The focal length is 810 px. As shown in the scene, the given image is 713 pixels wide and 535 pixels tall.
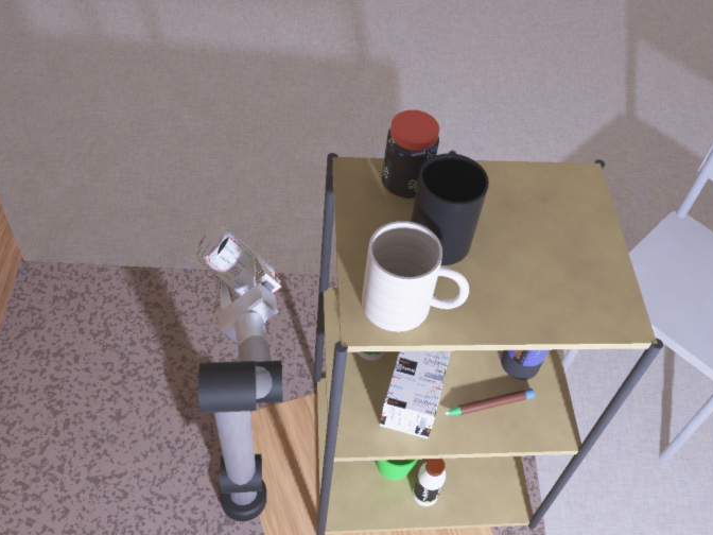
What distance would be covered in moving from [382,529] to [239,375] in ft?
1.804

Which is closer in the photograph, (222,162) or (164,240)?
(164,240)

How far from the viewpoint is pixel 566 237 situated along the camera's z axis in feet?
3.256

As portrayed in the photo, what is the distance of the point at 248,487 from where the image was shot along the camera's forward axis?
125.7cm

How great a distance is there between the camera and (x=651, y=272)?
2126 mm

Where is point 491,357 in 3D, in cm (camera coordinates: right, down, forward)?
(20.5, 13.6, 121.8)

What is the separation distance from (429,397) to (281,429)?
0.437 metres

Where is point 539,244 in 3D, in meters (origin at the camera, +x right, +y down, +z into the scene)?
(0.224, -0.028, 0.982)

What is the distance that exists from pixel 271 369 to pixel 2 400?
23.86 inches

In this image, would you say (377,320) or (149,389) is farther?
(149,389)

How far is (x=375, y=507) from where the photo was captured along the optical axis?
1361 mm

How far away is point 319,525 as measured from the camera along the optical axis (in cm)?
129.1

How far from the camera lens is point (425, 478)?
1.299 metres

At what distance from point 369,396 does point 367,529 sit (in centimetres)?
30.2

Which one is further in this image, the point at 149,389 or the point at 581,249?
the point at 149,389

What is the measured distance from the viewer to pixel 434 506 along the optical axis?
1.369 metres

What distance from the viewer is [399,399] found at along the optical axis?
1.089 m
